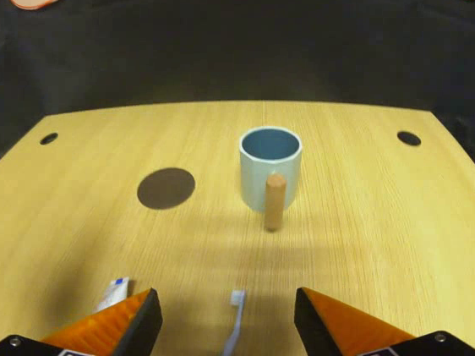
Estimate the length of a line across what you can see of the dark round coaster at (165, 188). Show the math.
Physical size: about 9.4 cm
Edges: (139, 201), (192, 175)
Size in the image = sqrt((192 - 139)^2 + (201 - 175)^2) = 59 px
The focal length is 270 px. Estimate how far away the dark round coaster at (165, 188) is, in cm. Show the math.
Depth = focal length * physical size / size in the image = 270 * 9.4 / 59 = 43.0 cm
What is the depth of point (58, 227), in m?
0.37
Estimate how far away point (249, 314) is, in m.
0.25
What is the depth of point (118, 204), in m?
0.40
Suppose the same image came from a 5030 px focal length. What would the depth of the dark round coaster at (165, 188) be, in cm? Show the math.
Depth = focal length * physical size / size in the image = 5030 * 9.4 / 59 = 801.4 cm
